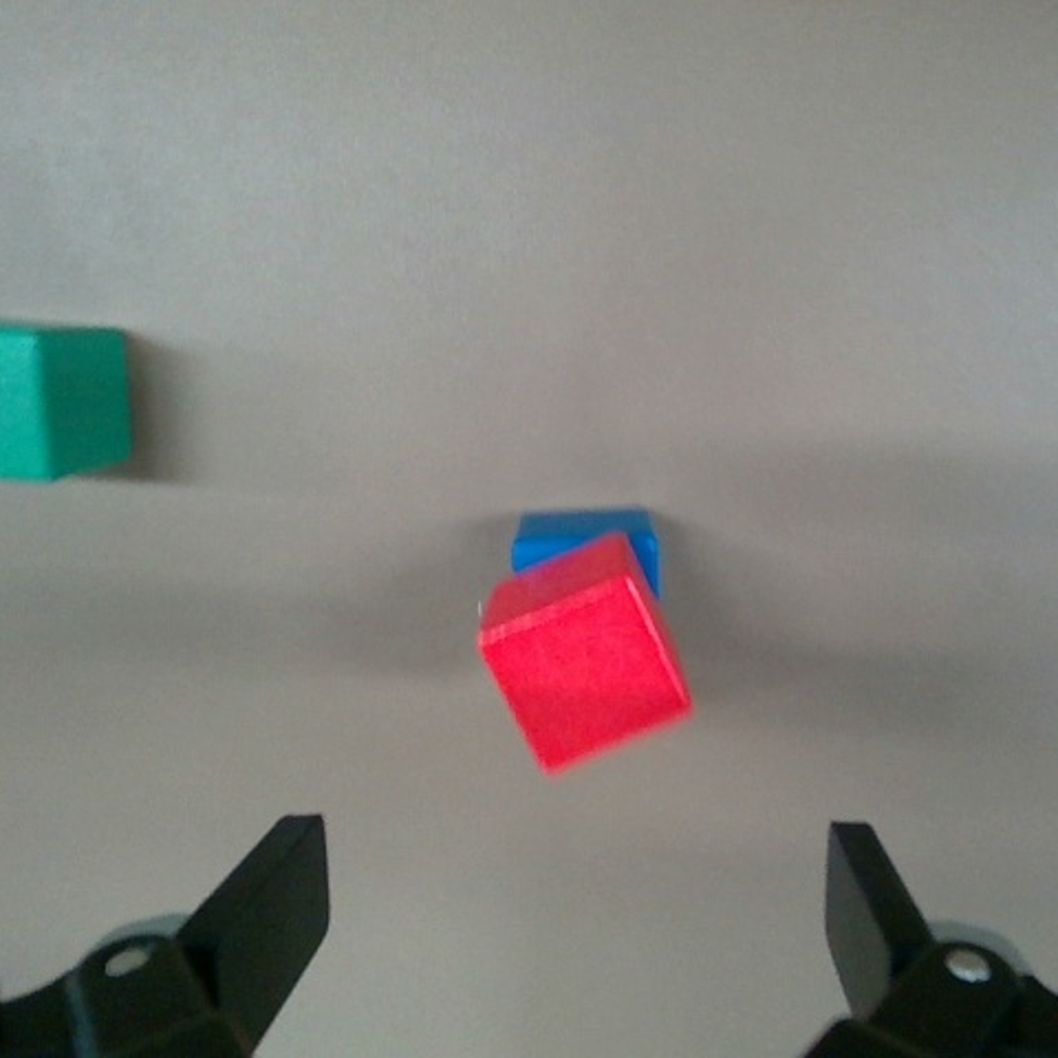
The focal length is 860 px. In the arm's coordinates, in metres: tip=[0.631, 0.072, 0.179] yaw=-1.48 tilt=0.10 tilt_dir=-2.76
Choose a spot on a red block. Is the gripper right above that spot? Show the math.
Red block: pixel (576, 638)
Spot straight below the gripper: (594, 665)
Offset right in the image ≈ -0.005 m
Offset up in the image ≈ 0.009 m
Image right, in the arm's axes = (cos(yaw), sin(yaw)) = (cos(-1.48), sin(-1.48)) = (0.091, -0.996)
Image up, in the arm's axes = (-sin(yaw), cos(yaw)) = (0.996, 0.091)
Move = offset right * image right + offset up * image up = -0.005 * (0.091, -0.996) + 0.009 * (0.996, 0.091) = (0.009, 0.006) m
Target = tip + move = (0.631, 0.072) + (0.009, 0.006) = (0.640, 0.078) m
Distance to move = sqrt(0.009^2 + 0.006^2) = 0.011 m
Lined up (within 0.02 m)? 0.011 < 0.02, so yes
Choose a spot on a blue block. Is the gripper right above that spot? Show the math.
Blue block: pixel (545, 534)
Spot straight below the gripper: (594, 665)
Offset right in the image ≈ -0.017 m
Offset up in the image ≈ 0.029 m
Image right, in the arm's axes = (cos(yaw), sin(yaw)) = (cos(-1.48), sin(-1.48)) = (0.091, -0.996)
Image up, in the arm's axes = (-sin(yaw), cos(yaw)) = (0.996, 0.091)
Move = offset right * image right + offset up * image up = -0.017 * (0.091, -0.996) + 0.029 * (0.996, 0.091) = (0.027, 0.020) m
Target = tip + move = (0.631, 0.072) + (0.027, 0.020) = (0.658, 0.092) m
Distance to move = sqrt(0.027^2 + 0.020^2) = 0.034 m
Lined up (within 0.02 m)? 0.034 >= 0.02, so no
